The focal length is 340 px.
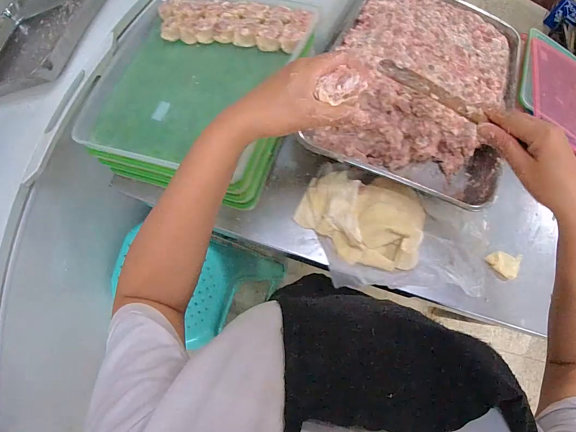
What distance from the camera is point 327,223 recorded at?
20.39 inches

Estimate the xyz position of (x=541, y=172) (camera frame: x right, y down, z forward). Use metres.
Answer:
(0.216, -0.045, 0.231)

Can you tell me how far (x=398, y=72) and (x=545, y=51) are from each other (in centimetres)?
64.0

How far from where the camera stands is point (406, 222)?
19.32 inches

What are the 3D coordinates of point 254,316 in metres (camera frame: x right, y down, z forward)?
(-0.029, 0.080, 0.263)

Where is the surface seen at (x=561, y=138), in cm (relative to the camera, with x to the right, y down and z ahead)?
(23.3, -7.9, 21.9)

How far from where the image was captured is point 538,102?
1.695ft

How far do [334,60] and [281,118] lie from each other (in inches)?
2.85

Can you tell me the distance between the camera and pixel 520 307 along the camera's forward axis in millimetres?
468

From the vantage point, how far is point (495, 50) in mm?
520

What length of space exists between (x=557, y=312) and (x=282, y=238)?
40.5 centimetres

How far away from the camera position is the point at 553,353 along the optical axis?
0.899 ft

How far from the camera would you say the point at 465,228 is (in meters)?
0.503

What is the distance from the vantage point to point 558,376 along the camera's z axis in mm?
246

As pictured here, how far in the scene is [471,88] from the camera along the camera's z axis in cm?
49.4

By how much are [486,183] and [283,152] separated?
0.340 m
